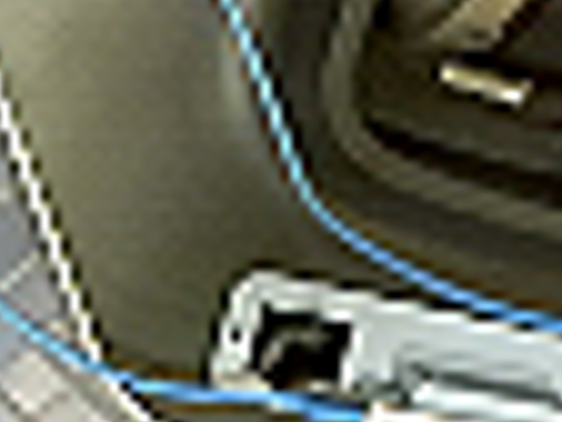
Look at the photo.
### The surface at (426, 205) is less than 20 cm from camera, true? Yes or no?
no

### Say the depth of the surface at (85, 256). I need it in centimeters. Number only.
34.6

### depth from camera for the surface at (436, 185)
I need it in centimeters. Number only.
35.0

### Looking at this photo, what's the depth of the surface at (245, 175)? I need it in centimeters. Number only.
35.7

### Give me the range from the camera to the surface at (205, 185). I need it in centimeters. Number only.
35.4

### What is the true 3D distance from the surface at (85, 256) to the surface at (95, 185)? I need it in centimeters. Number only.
2.7

